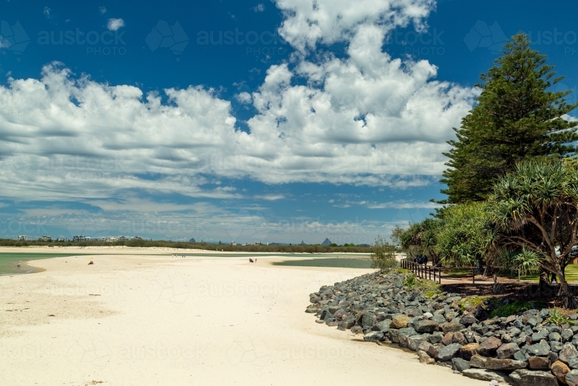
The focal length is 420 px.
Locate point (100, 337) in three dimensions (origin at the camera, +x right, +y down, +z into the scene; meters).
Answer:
(-5.30, 4.04, 11.84)

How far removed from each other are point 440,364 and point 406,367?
951 millimetres

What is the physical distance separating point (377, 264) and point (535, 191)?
19.0 metres

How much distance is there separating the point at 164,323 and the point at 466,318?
374 inches

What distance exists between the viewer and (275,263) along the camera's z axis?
5397 centimetres

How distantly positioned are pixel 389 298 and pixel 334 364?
7.61m

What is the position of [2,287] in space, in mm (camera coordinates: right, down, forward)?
(-14495, 4759, 21281)

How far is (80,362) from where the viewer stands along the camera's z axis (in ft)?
30.8

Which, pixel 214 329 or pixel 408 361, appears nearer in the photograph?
pixel 408 361

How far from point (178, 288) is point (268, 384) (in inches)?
626

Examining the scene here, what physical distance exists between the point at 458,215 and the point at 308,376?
1429 centimetres

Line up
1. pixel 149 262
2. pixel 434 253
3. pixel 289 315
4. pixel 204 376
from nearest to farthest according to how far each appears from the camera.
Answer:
pixel 204 376, pixel 289 315, pixel 434 253, pixel 149 262

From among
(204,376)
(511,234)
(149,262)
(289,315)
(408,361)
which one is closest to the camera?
(204,376)

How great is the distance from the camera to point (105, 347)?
35.3 feet

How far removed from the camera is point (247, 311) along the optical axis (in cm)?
1722

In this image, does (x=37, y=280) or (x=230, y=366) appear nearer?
(x=230, y=366)

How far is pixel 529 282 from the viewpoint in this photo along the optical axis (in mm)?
17234

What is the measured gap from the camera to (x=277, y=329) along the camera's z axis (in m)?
14.2

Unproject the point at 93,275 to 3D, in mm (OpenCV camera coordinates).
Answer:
(-13477, 5710, 29109)

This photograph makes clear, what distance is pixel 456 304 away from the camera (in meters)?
13.8

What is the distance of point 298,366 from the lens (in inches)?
390

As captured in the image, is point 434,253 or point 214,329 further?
point 434,253

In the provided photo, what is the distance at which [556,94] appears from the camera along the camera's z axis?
24.0 metres
